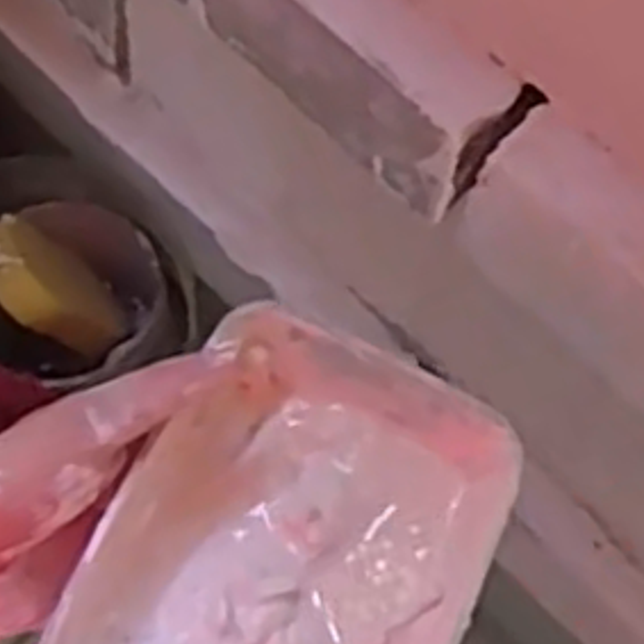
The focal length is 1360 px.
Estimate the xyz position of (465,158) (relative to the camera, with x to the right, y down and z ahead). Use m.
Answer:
(0.063, -0.072, 0.606)

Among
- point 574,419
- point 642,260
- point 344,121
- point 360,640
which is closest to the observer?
point 360,640

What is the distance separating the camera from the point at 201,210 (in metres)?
0.860

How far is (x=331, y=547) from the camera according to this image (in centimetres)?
47.3

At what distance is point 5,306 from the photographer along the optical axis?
2.939 feet

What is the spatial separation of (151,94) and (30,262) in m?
0.139

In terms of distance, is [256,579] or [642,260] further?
[642,260]

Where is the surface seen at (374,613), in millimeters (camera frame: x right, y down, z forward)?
(17, 97, 456)

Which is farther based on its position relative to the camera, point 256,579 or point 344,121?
point 344,121

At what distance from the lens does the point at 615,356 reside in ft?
1.909

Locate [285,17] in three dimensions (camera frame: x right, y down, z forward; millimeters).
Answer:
(-17, -138, 614)

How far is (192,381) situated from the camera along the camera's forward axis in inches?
17.45

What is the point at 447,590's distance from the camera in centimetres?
45.1

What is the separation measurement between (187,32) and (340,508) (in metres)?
0.482

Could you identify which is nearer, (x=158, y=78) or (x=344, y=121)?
(x=344, y=121)

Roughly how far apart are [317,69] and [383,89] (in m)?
0.042

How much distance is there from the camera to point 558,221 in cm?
55.7

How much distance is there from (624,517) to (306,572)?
0.364 meters

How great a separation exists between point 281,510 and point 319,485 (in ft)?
0.053

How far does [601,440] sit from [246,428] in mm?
340

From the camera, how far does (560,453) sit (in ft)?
2.598

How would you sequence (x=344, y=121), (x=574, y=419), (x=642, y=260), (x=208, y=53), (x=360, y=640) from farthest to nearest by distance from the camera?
(x=208, y=53) > (x=574, y=419) > (x=344, y=121) > (x=642, y=260) > (x=360, y=640)

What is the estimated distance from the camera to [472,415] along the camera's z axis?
47.3 cm
